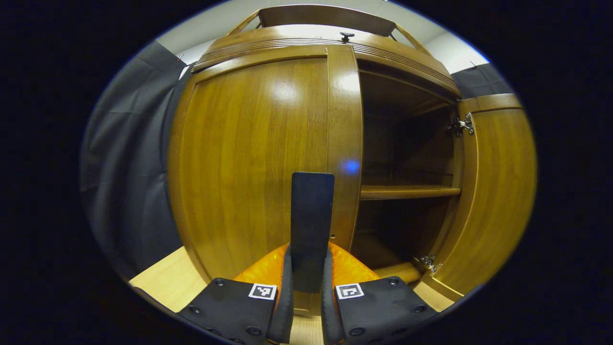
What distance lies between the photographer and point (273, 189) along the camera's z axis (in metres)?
0.158

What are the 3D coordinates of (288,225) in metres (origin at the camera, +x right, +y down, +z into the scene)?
(-0.018, 0.065, 0.160)

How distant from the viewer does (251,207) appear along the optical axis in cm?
16.4

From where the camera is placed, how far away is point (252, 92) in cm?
15.2

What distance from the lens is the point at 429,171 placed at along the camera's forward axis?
1.026 feet

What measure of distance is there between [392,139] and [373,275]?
0.584 meters

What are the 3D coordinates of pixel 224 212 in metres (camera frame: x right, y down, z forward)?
(-0.104, 0.056, 0.172)

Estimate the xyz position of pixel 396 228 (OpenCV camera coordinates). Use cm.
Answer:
(32.8, 21.9, 44.5)

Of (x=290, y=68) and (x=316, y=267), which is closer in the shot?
(x=316, y=267)

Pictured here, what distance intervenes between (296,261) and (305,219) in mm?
44

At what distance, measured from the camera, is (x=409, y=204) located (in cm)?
39.6

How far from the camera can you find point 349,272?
0.262ft

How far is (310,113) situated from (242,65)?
5.46 inches

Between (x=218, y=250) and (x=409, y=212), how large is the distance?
20.11 inches

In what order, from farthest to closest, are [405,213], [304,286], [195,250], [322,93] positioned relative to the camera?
[405,213]
[195,250]
[322,93]
[304,286]

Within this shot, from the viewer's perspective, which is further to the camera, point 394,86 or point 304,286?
point 394,86

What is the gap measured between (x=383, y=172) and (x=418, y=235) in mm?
303

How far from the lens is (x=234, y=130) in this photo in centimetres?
15.9

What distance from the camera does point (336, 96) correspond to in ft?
0.438

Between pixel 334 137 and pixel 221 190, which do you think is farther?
pixel 221 190

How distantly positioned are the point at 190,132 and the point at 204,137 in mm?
39

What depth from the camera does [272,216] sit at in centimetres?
16.1

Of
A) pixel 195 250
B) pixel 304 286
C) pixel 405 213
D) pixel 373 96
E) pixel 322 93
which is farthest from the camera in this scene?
pixel 405 213
